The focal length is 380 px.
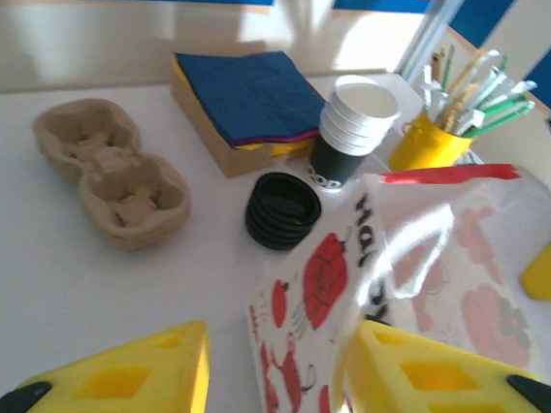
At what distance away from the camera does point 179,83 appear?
580 mm

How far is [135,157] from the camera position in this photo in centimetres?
44.8

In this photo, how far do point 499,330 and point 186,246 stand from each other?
0.339 meters

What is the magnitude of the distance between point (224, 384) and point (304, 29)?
2.046ft

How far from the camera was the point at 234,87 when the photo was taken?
0.575 m

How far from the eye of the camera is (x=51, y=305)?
0.382m

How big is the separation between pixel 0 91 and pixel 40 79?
59 millimetres

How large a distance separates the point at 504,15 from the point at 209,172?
2.107 ft

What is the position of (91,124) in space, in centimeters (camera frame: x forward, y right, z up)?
(48.2, -23.6, 10.5)

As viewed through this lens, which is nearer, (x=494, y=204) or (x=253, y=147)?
(x=494, y=204)

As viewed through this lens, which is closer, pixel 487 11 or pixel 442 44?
pixel 487 11

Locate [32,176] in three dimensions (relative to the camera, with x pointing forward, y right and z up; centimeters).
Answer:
(46.8, -30.3, 3.7)

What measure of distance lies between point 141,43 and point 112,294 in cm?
40.8

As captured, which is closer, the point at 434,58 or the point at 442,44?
the point at 434,58

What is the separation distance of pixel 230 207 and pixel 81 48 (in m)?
0.339

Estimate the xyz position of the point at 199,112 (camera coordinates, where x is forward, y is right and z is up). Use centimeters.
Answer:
(55.2, -11.1, 13.6)

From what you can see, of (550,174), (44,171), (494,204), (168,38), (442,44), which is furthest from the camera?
(442,44)

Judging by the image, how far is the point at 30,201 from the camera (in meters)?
0.447

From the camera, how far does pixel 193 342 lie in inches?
3.17

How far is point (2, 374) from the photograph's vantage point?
33.6 cm

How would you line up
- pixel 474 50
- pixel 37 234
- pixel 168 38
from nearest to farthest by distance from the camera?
pixel 37 234
pixel 168 38
pixel 474 50

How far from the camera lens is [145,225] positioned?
389mm

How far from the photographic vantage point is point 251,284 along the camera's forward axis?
45.6 centimetres
